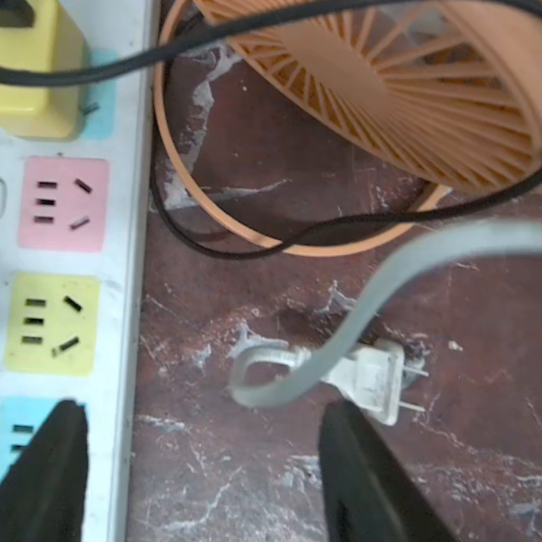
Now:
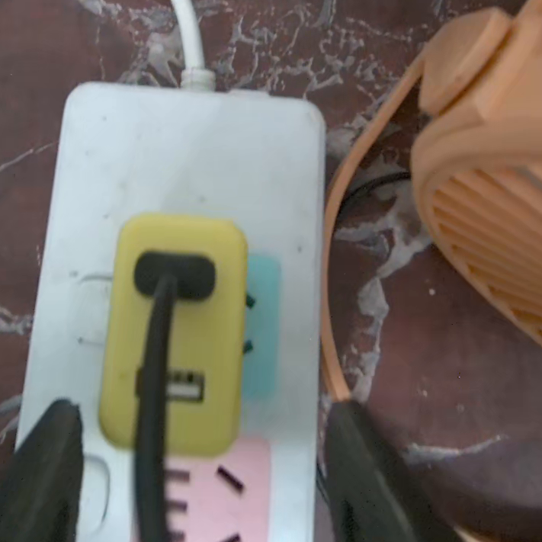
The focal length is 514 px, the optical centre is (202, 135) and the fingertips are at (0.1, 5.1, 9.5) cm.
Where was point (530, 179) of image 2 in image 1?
out of view
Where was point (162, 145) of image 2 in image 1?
out of view
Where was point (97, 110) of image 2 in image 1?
out of view
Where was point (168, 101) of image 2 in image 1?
out of view
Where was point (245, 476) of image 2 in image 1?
[92, 183]
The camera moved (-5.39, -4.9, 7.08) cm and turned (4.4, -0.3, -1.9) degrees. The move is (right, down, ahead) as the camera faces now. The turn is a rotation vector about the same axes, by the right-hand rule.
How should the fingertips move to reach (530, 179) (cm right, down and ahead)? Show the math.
Same point in image 1: out of view, so can't triangulate
Depth by eye ≈ 8.2 cm
Right of the camera = (x - centre x) * depth / focal length = (530 - 202) * 8.2 / 514 = 5.2 cm
Down from the camera = (y - centre y) * depth / focal length = (179 - 135) * 8.2 / 514 = 0.7 cm
Offset = (right, down, depth) - fingertips = (5.2, 0.7, 8.2) - (0.1, 5.1, 9.5) = (5.1, -4.4, -1.3) cm
Would closing now pinch that exact spot? no
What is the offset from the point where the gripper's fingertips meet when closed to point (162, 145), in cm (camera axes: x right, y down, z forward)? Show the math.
Same point in image 1: out of view, so can't triangulate
Depth by eye ≈ 15.0 cm
Right of the camera = (x - centre x) * depth / focal length = (162 - 202) * 15.0 / 514 = -1.2 cm
Down from the camera = (y - centre y) * depth / focal length = (145 - 135) * 15.0 / 514 = 0.3 cm
Offset = (right, down, depth) - fingertips = (-1.2, 0.3, 15.0) - (0.1, 5.1, 9.5) = (-1.3, -4.8, 5.5) cm
Would closing now pinch that exact spot? no
